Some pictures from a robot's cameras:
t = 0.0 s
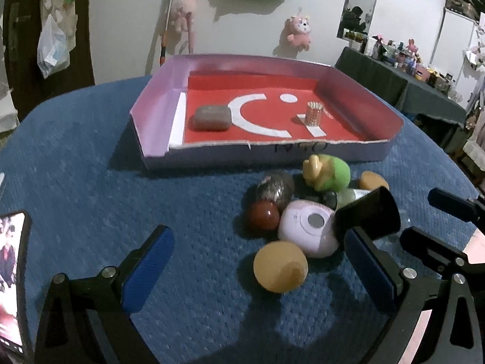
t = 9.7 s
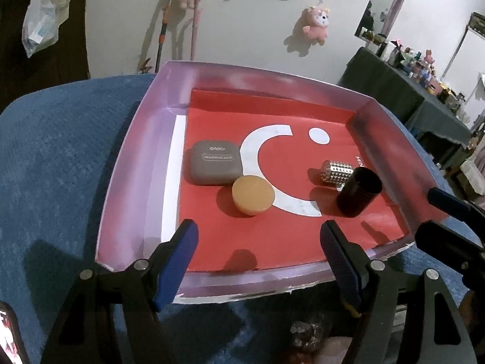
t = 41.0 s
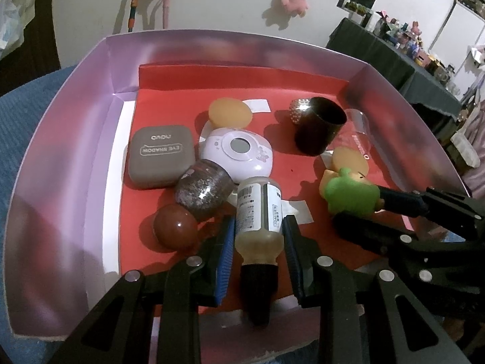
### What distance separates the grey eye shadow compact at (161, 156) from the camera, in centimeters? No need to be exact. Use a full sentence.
Measured from the camera, the grey eye shadow compact at (161, 156) is 13 cm away.

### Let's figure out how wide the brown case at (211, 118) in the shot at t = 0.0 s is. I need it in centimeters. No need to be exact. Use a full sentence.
The width of the brown case at (211, 118) in the shot at t = 0.0 s is 5 cm.

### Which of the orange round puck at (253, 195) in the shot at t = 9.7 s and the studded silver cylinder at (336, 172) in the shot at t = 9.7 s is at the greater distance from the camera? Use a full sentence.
From the camera's viewpoint, the farther of the orange round puck at (253, 195) in the shot at t = 9.7 s and the studded silver cylinder at (336, 172) in the shot at t = 9.7 s is the studded silver cylinder.

